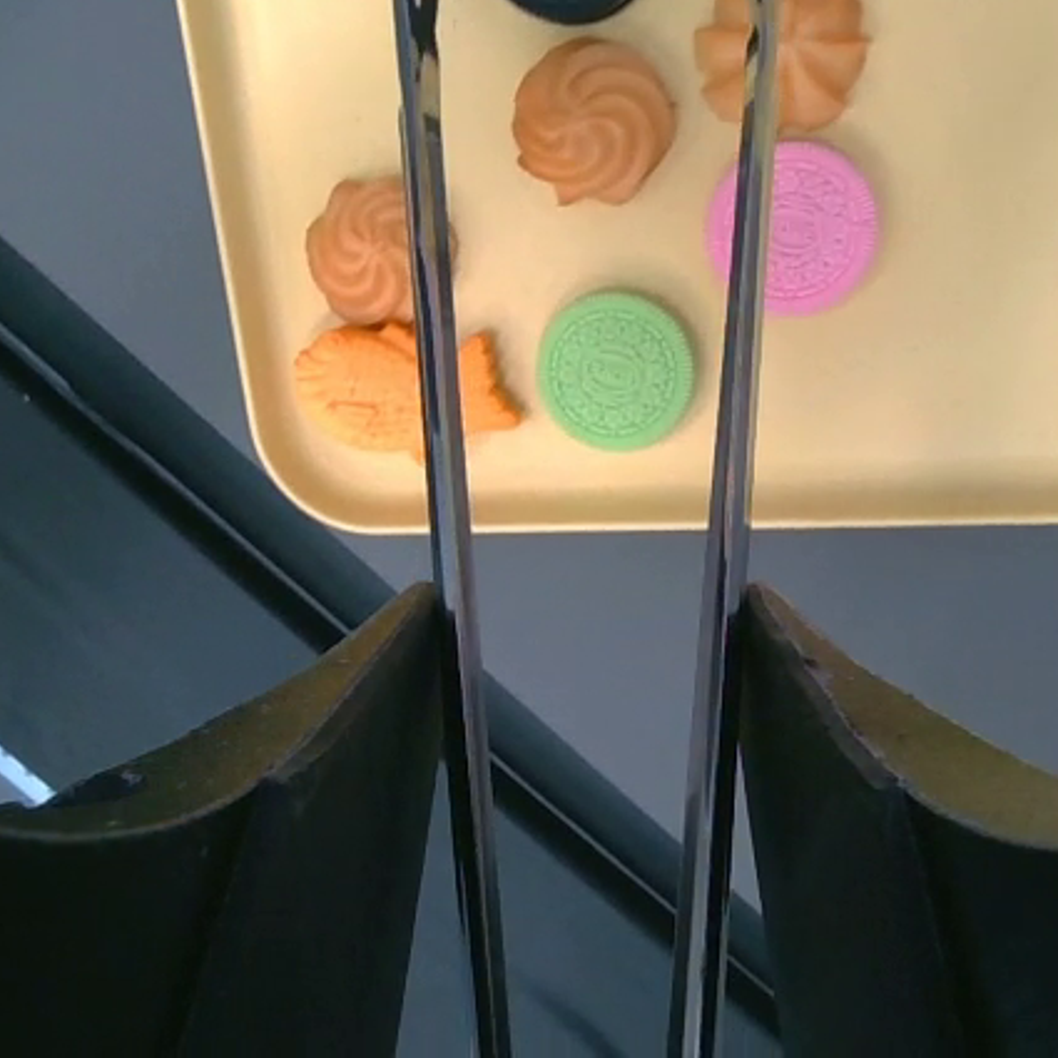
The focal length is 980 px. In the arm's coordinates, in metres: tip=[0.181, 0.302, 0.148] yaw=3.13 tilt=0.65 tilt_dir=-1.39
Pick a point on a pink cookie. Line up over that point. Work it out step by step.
Pink cookie: at (822, 210)
Spot straight below the gripper: (663, 434)
Error right in the image: about 0.039 m
Error up in the image: about 0.060 m
Image right, in the arm's axes = (cos(yaw), sin(yaw)) = (cos(3.13), sin(3.13)) = (-1.000, 0.012)
Image up, in the arm's axes = (-sin(yaw), cos(yaw)) = (-0.012, -1.000)
Move = error right * image right + error up * image up = 0.039 * (-1.000, 0.012) + 0.060 * (-0.012, -1.000) = (-0.040, -0.060) m
Goal = tip + move = (0.181, 0.302) + (-0.040, -0.060) = (0.141, 0.242) m
Length of the move = sqrt((-0.040)^2 + (-0.060)^2) = 0.072 m
Already lined up (within 0.02 m)? 0.072 >= 0.02, so no
